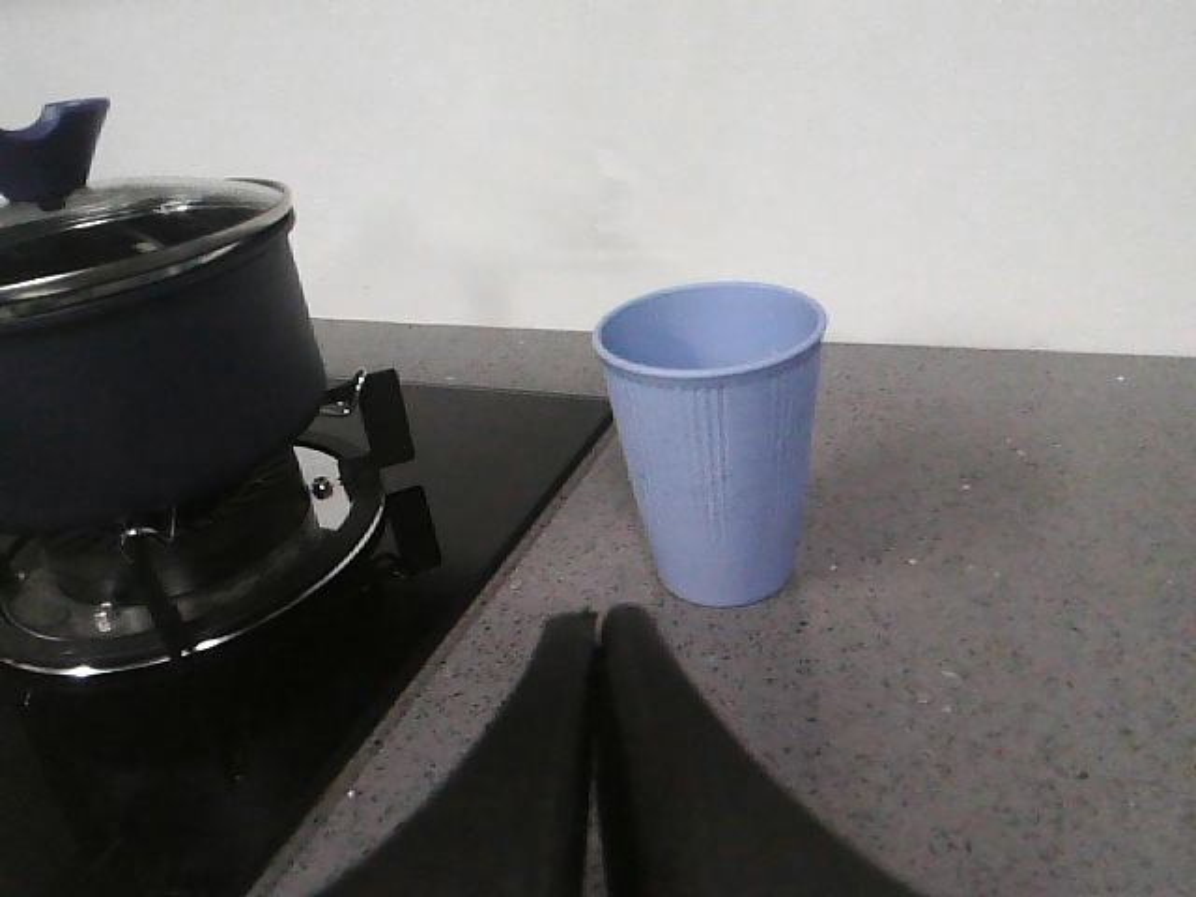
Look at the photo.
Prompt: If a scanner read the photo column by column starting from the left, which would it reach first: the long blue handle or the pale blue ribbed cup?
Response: the long blue handle

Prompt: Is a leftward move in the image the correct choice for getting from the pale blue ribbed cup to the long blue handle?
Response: yes

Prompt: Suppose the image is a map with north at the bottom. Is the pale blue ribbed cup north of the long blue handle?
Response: yes

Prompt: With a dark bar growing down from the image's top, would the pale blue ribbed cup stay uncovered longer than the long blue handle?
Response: yes

